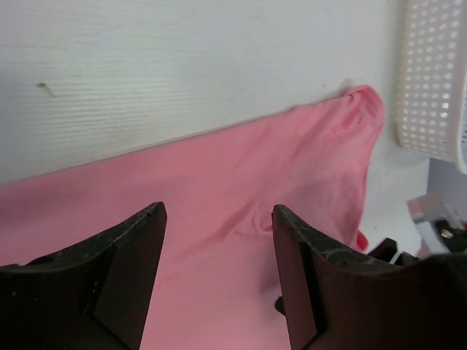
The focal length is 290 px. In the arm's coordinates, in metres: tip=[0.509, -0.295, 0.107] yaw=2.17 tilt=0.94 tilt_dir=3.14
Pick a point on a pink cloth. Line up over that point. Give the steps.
Pink cloth: pixel (300, 158)
Spot straight below the gripper: (152, 186)
Offset right in the image ≈ 0.168 m
Offset up in the image ≈ 0.012 m
Image right, in the arm's axes = (cos(yaw), sin(yaw)) = (cos(2.17), sin(2.17)) = (-0.564, 0.826)
Image up, in the arm's axes = (-sin(yaw), cos(yaw)) = (-0.826, -0.564)
Move = offset right · image right + offset up · image up = 0.168 · (-0.564, 0.826) + 0.012 · (-0.826, -0.564) = (-0.105, 0.132) m
Target = tip + move = (0.509, -0.295) + (-0.105, 0.132) = (0.404, -0.163) m
Length of the move = √((-0.105)² + 0.132²) = 0.169 m
Lined up already (within 0.02 m)? 0.169 ≥ 0.02, so no
